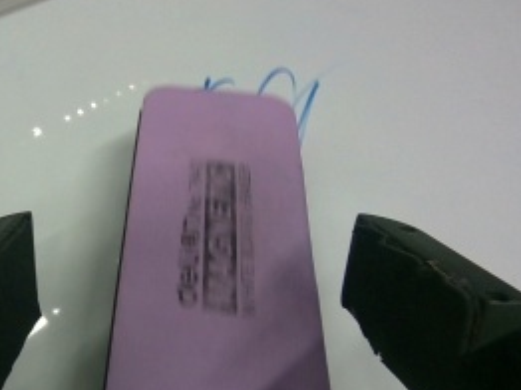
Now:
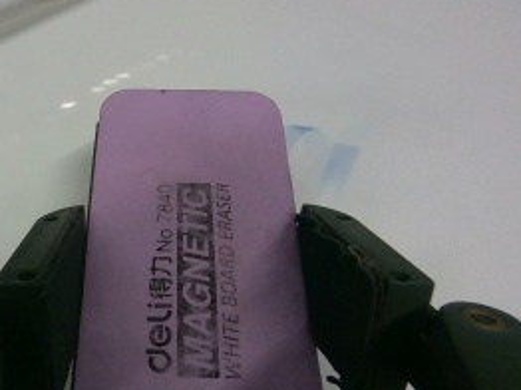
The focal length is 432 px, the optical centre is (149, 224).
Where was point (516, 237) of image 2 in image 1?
[432, 140]
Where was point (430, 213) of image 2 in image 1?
[371, 125]
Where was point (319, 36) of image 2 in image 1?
[283, 9]
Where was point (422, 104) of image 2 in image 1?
[362, 55]
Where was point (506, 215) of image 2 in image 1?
[424, 127]
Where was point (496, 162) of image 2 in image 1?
[416, 93]
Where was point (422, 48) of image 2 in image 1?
[360, 19]
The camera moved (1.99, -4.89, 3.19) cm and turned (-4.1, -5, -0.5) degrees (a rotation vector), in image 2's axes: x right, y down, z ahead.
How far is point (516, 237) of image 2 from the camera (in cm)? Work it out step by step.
Match in image 1: (432, 140)
Lens distortion: small
Corrected for the turn = (432, 140) rotated by (4.1, 5, 0.5) degrees = (496, 104)
Parallax in y = 104 - 237 = -133 px
Pixels from centre = 104 - 224 = -120 px
Depth = (focal length * move down - pixels from centre * move ahead) / parallax = (432 * (-4.89) - (-120) * 3.19) / (-133) = (-2112.48 - (-382.8)) / (-133) = -1729.68 / (-133) = 13.0 cm
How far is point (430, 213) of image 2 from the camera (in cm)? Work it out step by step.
Match in image 1: (371, 125)
Lens distortion: small
Corrected for the turn = (371, 125) rotated by (4.1, 5, 0.5) degrees = (427, 88)
Parallax in y = 88 - 213 = -125 px
Pixels from centre = 88 - 224 = -136 px
Depth = (focal length * move down - pixels from centre * move ahead) / parallax = (432 * (-4.89) - (-136) * 3.19) / (-125) = (-2112.48 - (-433.84)) / (-125) = -1678.64 / (-125) = 13.4 cm
